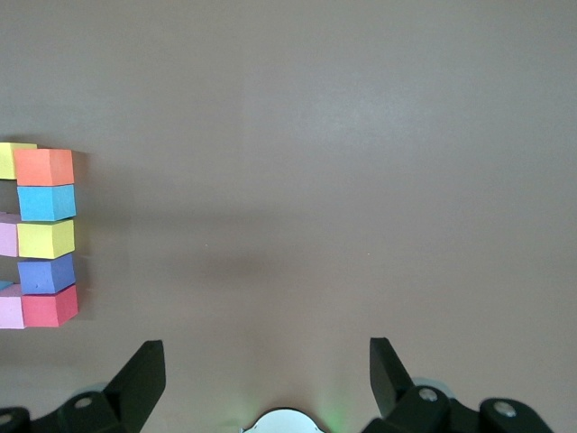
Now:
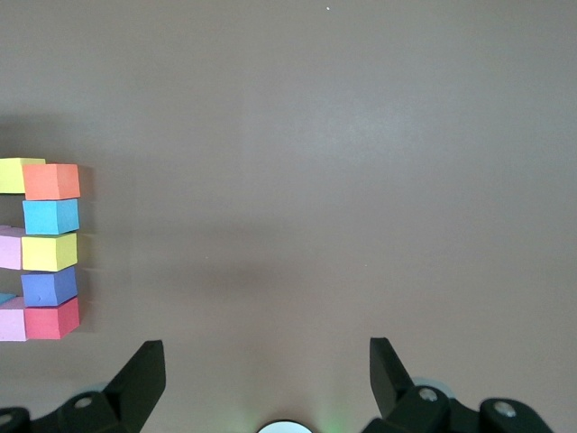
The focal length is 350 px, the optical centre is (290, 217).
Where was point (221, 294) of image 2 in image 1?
[221, 282]
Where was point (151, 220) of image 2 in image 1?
[149, 207]
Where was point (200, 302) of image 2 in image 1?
[200, 290]
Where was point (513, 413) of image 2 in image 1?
on the gripper
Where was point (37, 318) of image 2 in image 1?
[35, 306]
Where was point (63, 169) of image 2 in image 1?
[56, 154]
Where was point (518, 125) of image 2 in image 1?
[529, 111]
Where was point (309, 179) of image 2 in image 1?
[311, 166]
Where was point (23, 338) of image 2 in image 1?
[22, 326]
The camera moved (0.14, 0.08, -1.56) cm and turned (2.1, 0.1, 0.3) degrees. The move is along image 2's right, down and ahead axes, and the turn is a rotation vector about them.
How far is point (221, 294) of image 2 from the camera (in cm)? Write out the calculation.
Match in image 1: (221, 282)
Lens distortion: small
With the camera's turn undone = (221, 282) rotated by (-2.1, -0.1, -0.3) degrees = (220, 296)
Disparity in y = 296 - 294 = 2 px, too small to triangulate
Depth ≈ 68.5 cm
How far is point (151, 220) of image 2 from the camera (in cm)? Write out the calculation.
Match in image 1: (149, 207)
Lens distortion: small
With the camera's turn undone = (149, 207) rotated by (-2.1, -0.1, -0.3) degrees = (148, 221)
Disparity in x = 148 - 151 = -3 px, too small to triangulate
Depth ≈ 66.7 cm
